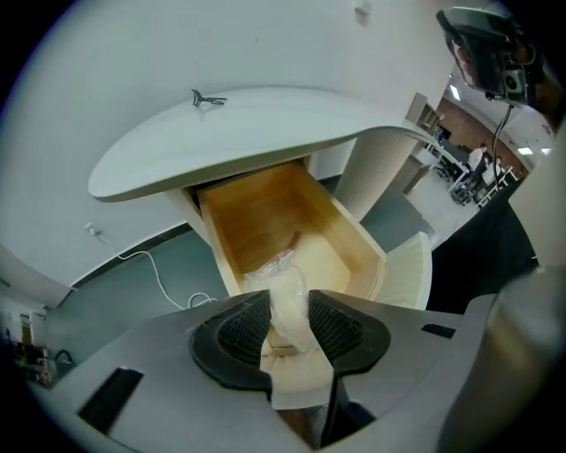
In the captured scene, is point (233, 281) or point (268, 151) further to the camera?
point (233, 281)

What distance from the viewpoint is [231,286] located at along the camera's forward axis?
0.152 meters

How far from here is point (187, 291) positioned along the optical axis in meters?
0.664

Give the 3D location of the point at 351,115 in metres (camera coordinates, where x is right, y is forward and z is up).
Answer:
(0.115, 0.182, 0.197)

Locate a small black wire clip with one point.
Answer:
(208,99)

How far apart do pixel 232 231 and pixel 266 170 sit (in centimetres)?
16.1

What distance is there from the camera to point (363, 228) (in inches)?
8.30

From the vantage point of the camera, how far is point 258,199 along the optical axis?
1.098 ft

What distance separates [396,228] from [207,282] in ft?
5.216

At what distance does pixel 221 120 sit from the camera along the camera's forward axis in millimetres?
123

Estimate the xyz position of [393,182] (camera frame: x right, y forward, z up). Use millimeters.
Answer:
(1359, 1381, 559)

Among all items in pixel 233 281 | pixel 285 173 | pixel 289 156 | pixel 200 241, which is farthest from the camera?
pixel 200 241

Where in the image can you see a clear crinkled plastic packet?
(286,281)

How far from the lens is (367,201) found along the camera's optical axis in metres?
0.766

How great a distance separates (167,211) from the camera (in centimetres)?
69.1

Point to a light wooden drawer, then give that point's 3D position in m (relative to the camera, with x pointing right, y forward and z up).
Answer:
[257,208], at (-0.074, 0.338, 0.048)

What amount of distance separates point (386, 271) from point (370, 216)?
1.112m

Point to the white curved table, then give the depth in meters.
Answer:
(284,129), 0.107 meters

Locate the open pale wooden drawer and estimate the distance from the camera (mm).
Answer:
[355,241], 224 mm

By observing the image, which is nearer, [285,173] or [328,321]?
[328,321]

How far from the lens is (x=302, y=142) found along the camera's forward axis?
9.2 cm

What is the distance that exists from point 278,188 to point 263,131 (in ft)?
0.770
